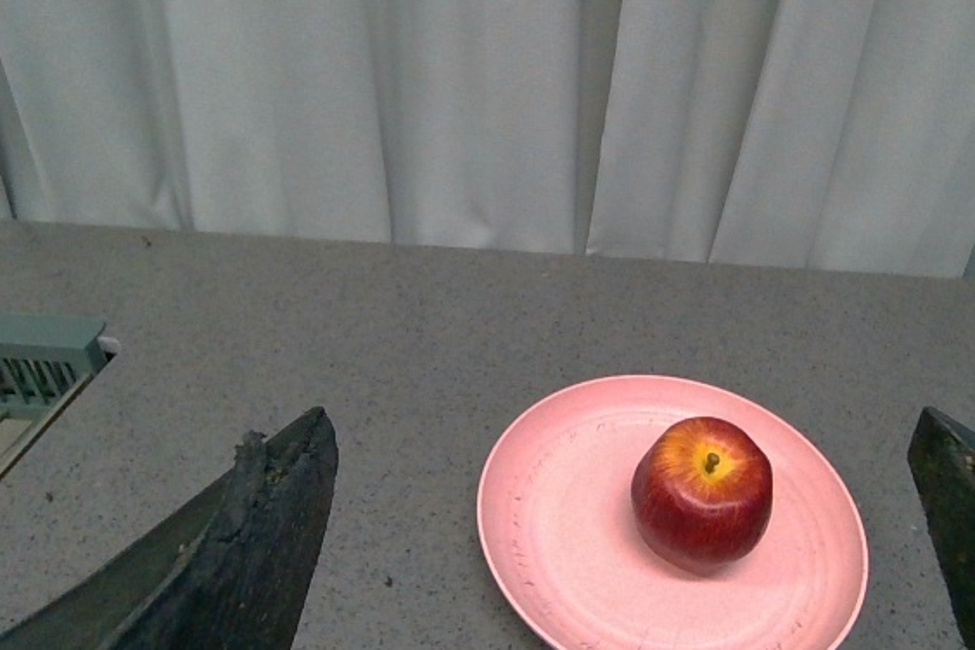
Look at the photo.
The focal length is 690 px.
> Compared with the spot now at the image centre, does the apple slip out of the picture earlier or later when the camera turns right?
later
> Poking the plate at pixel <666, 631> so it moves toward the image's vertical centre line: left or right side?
right
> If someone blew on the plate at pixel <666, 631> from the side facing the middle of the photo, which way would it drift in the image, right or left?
right
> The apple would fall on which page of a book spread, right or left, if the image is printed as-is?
right
